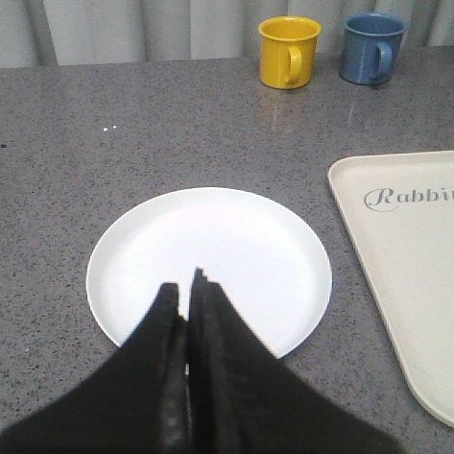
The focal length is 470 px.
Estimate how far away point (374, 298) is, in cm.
34.4
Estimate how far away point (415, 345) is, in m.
0.320
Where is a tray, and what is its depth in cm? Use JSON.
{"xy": [420, 211], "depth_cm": 41.6}
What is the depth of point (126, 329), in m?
0.339
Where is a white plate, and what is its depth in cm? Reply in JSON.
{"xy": [252, 247], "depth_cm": 40.0}
